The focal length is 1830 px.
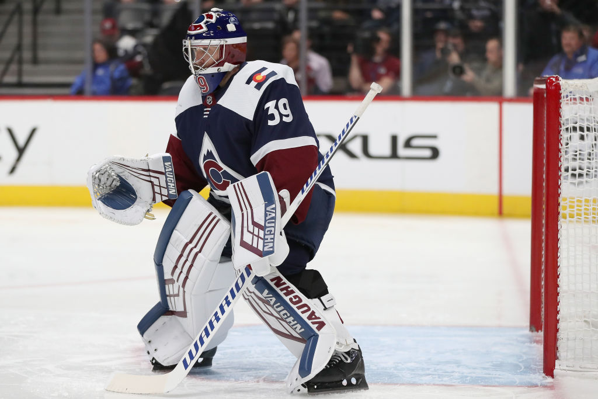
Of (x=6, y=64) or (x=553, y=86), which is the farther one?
(x=6, y=64)

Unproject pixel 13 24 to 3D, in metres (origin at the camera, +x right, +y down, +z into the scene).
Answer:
(-2.61, -1.60, 16.69)

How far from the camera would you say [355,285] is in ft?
27.0

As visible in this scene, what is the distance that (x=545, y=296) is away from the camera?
5371 mm

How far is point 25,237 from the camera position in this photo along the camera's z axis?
1074 cm

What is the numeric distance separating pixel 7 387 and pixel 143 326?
56 centimetres

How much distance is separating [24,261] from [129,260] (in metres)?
0.54

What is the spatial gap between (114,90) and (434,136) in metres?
2.78

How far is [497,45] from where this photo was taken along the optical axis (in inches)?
510

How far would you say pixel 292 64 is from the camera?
45.0ft

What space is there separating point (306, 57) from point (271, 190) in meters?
9.07

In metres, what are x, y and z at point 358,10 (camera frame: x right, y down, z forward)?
(0.44, -1.41, 13.63)

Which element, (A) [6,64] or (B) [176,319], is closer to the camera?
(B) [176,319]

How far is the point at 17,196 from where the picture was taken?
13492 millimetres

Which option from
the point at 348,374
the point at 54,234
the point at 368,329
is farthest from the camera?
the point at 54,234

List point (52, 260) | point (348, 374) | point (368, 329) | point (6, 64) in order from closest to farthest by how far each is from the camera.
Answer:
point (348, 374)
point (368, 329)
point (52, 260)
point (6, 64)

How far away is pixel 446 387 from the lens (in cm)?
521

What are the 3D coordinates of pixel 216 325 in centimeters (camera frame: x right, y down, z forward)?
(-22, 34, 497)

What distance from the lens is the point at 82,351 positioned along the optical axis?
6000 millimetres

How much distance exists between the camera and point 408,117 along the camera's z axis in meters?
12.7

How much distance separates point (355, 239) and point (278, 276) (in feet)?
18.7

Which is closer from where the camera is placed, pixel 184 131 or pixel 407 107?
pixel 184 131

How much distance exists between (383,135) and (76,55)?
4.36 metres
